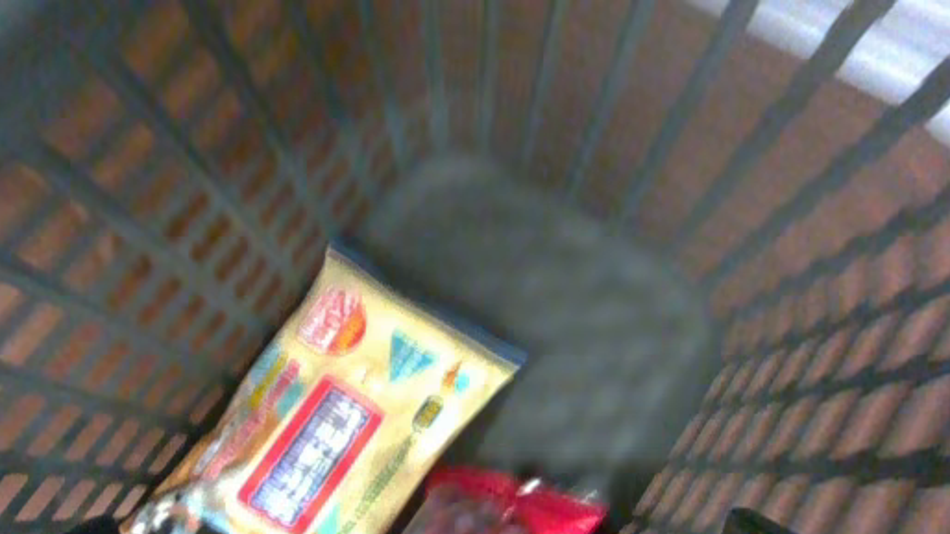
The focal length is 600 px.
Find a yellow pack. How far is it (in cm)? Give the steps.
Position in the image: (254, 533)
Edges: (234, 396), (394, 515)
Apparent span = sqrt((394 - 234)^2 + (515 - 396)^2) = 199 px
True span: about 11.3 cm
Depth = focal length * true span / apparent span = 600 * 11.3 / 199 = 34.1 cm
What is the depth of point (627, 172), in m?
0.321
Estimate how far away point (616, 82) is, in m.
0.276
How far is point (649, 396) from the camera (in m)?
0.355
